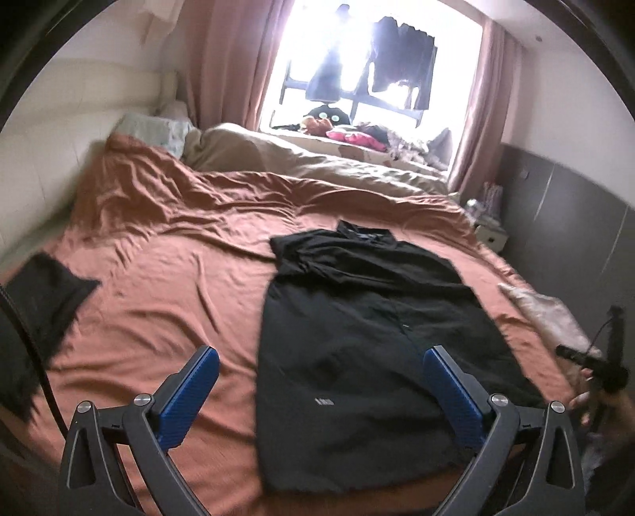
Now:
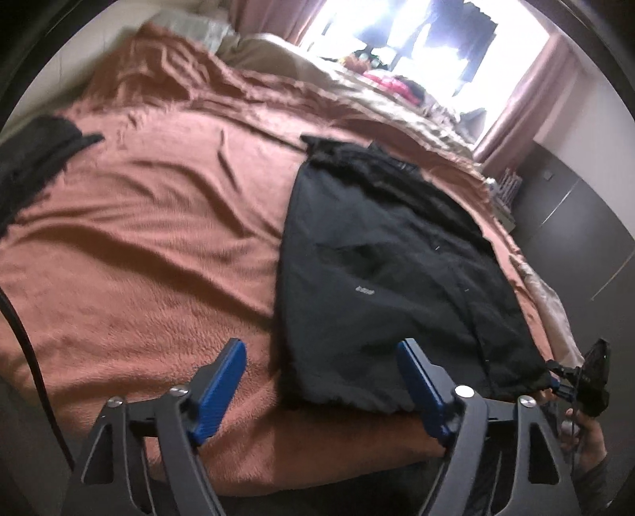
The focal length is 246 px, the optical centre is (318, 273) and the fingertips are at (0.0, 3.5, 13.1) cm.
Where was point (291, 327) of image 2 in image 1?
[263, 445]
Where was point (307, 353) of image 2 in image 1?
[276, 461]
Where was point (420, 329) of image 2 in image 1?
[377, 422]
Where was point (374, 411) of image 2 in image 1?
[330, 494]
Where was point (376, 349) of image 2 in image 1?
[335, 447]
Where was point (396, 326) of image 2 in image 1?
[353, 426]
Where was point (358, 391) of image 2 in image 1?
[318, 482]
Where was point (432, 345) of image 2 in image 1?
[390, 432]
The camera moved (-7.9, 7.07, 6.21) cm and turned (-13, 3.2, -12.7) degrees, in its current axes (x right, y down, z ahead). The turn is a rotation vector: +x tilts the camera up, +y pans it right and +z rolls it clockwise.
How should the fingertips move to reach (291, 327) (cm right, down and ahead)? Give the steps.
Same point in image 1: (263, 445)
Lens distortion: too large to triangulate
Estimated depth: about 16.8 cm
Right of the camera = (x - centre x) * depth / focal length = (291 - 318) * 16.8 / 246 = -1.8 cm
Down from the camera = (y - centre y) * depth / focal length = (327 - 273) * 16.8 / 246 = 3.7 cm
From the fingertips = (right, down, depth) - fingertips = (-1.8, 3.7, 16.8) - (0.0, 3.5, 13.1) = (-1.8, 0.2, 3.7) cm
Is that point where the fingertips would close? no
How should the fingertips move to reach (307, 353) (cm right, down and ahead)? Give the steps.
Same point in image 1: (276, 461)
Lens distortion: too large to triangulate
Estimated depth: about 15.9 cm
Right of the camera = (x - centre x) * depth / focal length = (307 - 318) * 15.9 / 246 = -0.7 cm
Down from the camera = (y - centre y) * depth / focal length = (353 - 273) * 15.9 / 246 = 5.2 cm
From the fingertips = (right, down, depth) - fingertips = (-0.7, 5.2, 15.9) - (0.0, 3.5, 13.1) = (-0.7, 1.7, 2.8) cm
Is that point where the fingertips would close? no
